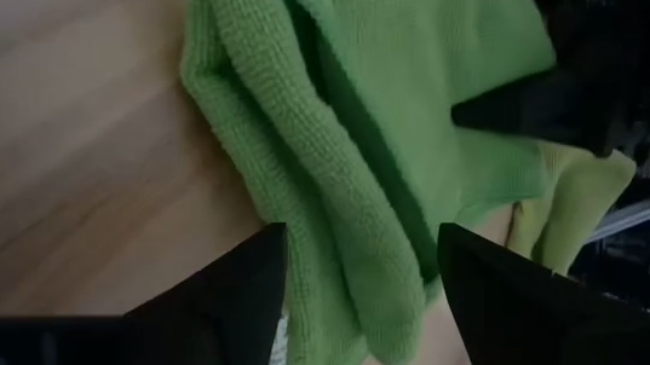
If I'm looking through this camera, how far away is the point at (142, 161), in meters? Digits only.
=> 0.097
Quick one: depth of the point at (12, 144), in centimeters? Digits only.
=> 7.8
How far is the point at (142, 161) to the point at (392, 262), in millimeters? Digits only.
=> 78
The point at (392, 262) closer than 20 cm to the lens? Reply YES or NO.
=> YES
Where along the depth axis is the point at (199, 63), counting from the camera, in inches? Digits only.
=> 3.7
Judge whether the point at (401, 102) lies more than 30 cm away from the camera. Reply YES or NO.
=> NO
